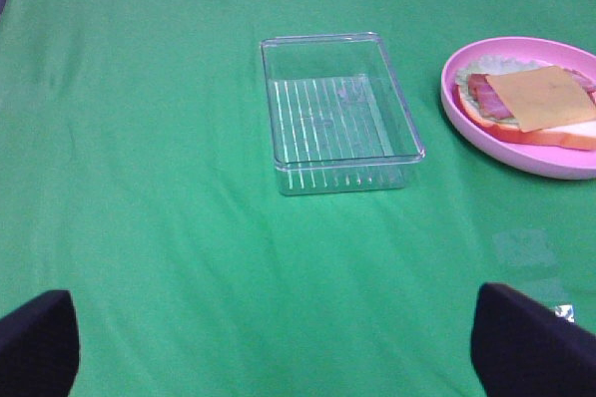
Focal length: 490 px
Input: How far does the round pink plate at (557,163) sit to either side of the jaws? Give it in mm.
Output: 261 mm to the right
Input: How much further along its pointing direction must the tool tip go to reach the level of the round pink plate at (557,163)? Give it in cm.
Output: 33 cm
